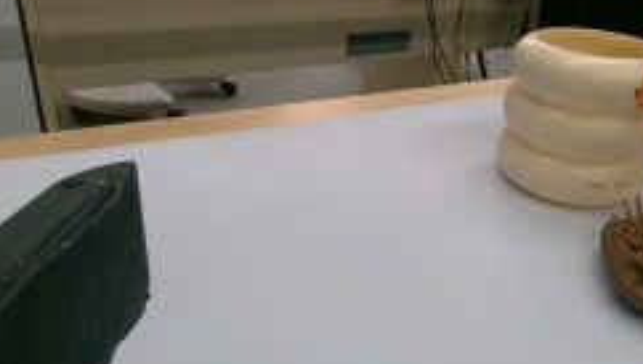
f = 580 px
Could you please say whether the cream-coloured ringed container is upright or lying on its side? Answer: Upright
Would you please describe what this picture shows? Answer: A white-covered table holds a cream-coloured ringed container and part of a wooden brush at the right, with a dark gripper part at the lower left and furniture and cables in the background.
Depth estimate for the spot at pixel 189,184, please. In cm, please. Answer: 38.7 cm.
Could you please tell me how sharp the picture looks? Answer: Slightly soft and grainy
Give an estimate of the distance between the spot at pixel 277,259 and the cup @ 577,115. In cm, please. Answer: 19.8 cm.
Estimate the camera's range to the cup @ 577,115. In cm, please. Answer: 34.0 cm.
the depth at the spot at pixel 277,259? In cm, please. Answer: 31.5 cm.
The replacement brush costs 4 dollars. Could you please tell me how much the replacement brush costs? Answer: 4 dollars
